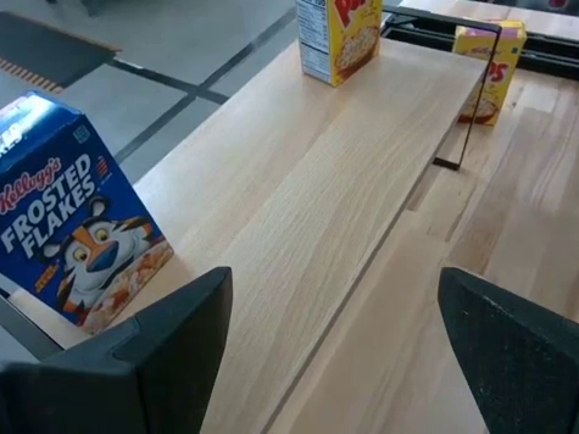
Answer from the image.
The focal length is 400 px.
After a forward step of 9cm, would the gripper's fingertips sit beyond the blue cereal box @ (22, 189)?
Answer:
Yes.
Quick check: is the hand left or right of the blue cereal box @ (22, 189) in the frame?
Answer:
Right.
